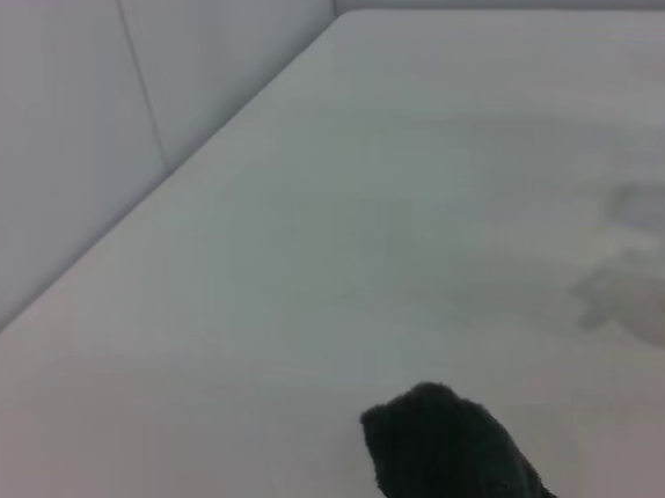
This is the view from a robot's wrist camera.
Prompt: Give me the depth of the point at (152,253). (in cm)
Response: Around 45.1 centimetres.

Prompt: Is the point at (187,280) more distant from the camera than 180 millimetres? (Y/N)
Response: Y

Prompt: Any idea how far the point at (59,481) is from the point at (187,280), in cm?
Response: Close to 14.3 centimetres.

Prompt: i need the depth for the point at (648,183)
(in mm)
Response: Depth: 464 millimetres.

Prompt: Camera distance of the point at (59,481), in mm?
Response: It's roughly 314 millimetres from the lens.

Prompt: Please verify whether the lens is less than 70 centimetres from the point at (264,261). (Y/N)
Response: Y

